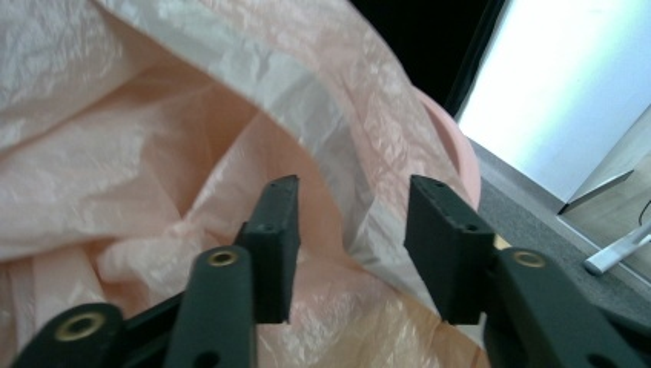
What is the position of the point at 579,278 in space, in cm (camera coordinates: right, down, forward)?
(102.6, 38.3, 133.3)

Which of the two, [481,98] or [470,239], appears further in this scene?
[481,98]

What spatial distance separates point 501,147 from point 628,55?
630 millimetres

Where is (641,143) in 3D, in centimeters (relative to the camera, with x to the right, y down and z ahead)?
(153.4, -19.5, 161.0)

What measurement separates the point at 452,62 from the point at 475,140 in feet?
2.079

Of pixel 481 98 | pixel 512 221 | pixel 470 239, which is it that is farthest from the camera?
pixel 481 98

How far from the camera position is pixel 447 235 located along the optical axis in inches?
3.03

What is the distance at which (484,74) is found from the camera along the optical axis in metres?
1.743

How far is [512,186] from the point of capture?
175.6 cm

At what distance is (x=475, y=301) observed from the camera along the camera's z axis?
75 mm

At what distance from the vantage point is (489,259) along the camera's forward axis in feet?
0.238

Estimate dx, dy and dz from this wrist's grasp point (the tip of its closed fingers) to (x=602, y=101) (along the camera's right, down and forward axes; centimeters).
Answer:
(114.7, -34.6, 126.5)

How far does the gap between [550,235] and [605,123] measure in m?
0.526

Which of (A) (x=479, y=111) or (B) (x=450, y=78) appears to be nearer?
(B) (x=450, y=78)

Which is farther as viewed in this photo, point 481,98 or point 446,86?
point 481,98

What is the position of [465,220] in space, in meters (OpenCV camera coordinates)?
(0.033, 0.008, 0.077)

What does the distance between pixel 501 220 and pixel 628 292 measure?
52.0cm

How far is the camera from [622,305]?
1262mm

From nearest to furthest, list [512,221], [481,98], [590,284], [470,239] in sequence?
[470,239]
[590,284]
[512,221]
[481,98]

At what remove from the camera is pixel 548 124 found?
61.47 inches

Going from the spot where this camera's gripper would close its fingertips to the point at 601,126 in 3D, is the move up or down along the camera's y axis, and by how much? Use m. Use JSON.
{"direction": "up", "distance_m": 0.248}

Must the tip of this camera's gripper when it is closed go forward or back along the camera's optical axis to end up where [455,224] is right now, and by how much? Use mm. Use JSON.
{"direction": "back", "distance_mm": 38}

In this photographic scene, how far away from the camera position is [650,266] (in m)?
1.451

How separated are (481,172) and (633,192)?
907 millimetres

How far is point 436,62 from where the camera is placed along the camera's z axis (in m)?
1.458

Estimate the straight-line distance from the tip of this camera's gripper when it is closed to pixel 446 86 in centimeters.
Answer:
152.6

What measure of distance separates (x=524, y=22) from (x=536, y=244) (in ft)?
3.325
